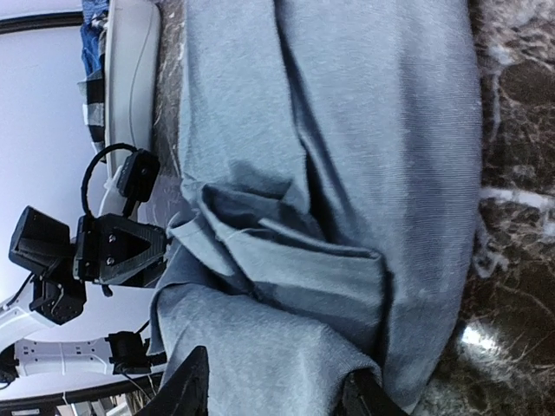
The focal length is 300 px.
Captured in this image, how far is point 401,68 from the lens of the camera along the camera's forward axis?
7.1 cm

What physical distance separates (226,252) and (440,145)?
0.12 m

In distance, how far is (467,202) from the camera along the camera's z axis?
0.219ft

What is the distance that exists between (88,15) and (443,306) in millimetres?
648

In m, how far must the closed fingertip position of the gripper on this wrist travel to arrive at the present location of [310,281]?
0.03

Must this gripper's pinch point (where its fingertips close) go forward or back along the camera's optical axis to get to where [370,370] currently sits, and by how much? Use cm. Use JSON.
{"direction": "back", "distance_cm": 1.9}

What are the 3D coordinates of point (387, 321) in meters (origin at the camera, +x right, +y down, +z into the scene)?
(0.040, 0.038, 0.090)

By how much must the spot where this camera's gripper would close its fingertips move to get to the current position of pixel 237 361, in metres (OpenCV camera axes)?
(-0.015, 0.016, 0.026)

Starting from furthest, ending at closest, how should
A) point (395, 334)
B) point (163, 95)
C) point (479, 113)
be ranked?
point (163, 95) → point (395, 334) → point (479, 113)

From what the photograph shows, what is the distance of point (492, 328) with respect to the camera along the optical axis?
6.6 cm

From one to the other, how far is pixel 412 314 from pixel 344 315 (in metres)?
0.03

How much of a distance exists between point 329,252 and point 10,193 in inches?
30.57

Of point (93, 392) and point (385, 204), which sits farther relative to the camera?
point (93, 392)

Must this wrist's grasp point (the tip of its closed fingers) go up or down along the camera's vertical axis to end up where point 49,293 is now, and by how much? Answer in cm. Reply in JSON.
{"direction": "down", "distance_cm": 5.5}

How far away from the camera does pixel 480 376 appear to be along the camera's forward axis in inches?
2.65

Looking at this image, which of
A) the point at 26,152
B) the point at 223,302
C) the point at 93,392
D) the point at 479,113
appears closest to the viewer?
the point at 479,113

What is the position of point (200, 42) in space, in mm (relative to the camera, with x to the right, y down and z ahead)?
(-44, -106, 165)

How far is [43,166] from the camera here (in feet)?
1.87

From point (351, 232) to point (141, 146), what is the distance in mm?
442

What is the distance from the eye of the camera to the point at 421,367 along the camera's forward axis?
8.1 centimetres

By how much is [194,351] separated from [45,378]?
2.943 ft

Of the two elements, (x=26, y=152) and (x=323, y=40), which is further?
(x=26, y=152)

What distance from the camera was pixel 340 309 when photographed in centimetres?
10.3

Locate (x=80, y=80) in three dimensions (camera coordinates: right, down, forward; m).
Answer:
(-0.467, -0.317, 0.583)

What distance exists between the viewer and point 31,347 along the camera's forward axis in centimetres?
37.4

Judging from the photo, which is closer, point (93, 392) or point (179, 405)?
point (179, 405)

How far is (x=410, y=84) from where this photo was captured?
2.75 inches
